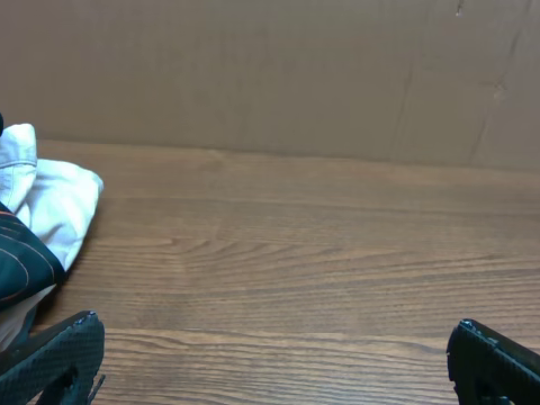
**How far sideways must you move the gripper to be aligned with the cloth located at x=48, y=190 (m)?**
Left: 0.220 meters

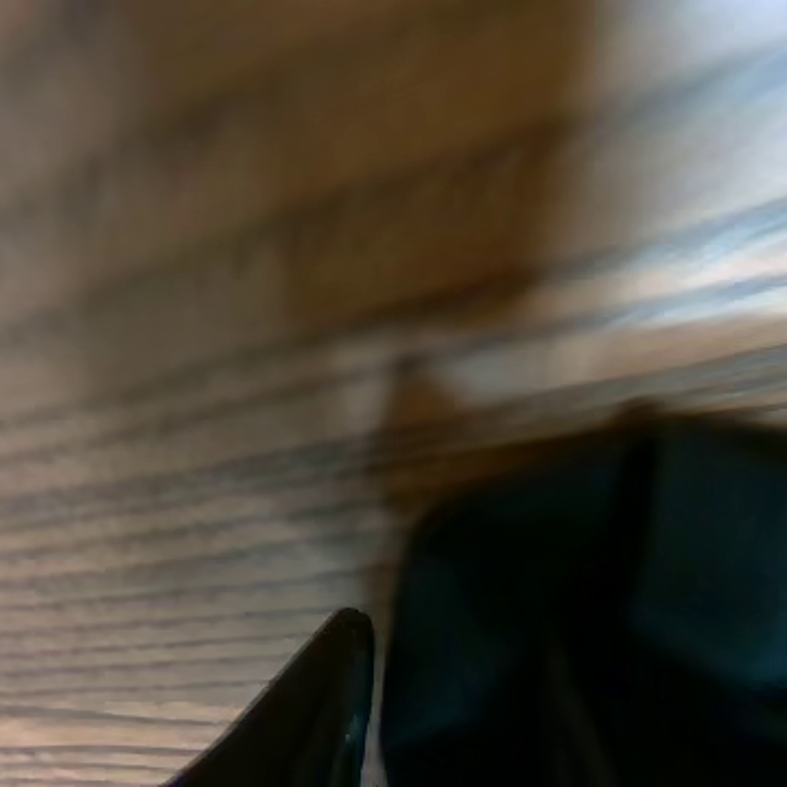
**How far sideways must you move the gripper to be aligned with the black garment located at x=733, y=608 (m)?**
Right: 0.039 meters

